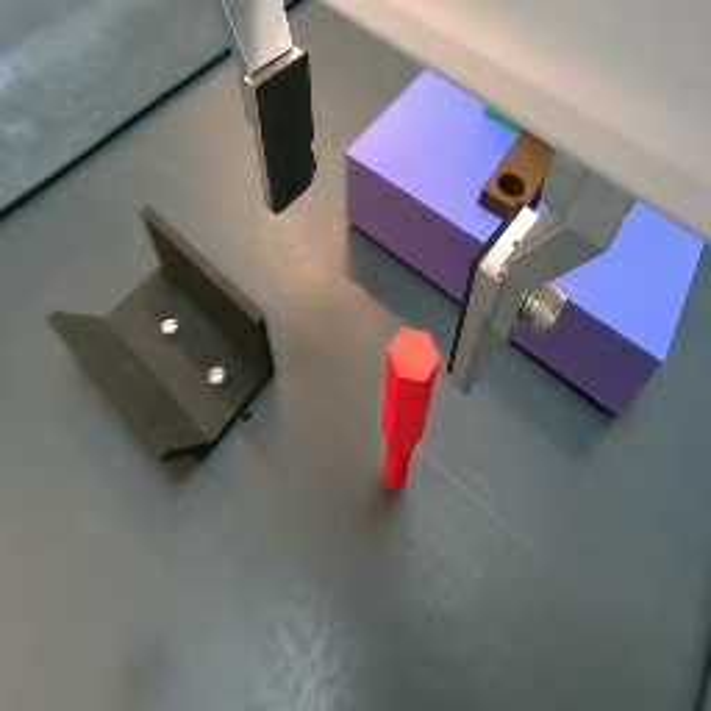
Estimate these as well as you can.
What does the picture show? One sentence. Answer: It shows a gripper's two fingers above a grey work surface with a red peg, a black bracket and a blue-purple block.
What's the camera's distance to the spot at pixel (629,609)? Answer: about 9.3 in
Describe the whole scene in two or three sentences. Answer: A red peg with a hexagonal top stands on a dark grey surface beneath the open fingers of a gripper. To its left is a black angled bracket with two screws, and to its upper right is a blue-purple block with a brown piece that has a round hole. Part of a pale, blurry object covers the top right corner.
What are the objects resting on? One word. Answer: Table
